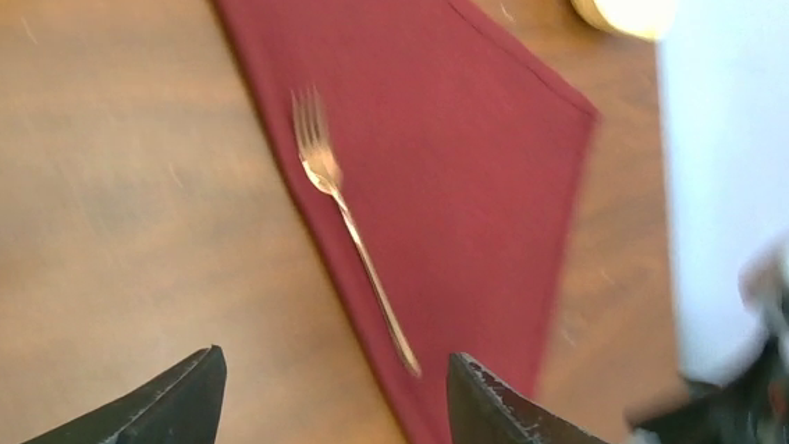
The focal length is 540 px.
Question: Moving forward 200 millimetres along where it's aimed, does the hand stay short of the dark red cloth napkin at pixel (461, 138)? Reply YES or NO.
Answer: YES.

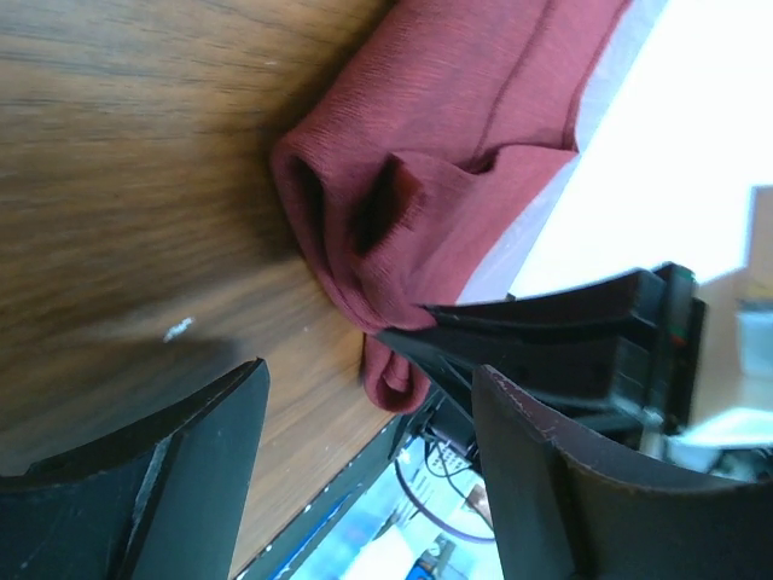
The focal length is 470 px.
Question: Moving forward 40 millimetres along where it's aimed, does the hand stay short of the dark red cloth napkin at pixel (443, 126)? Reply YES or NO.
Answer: YES.

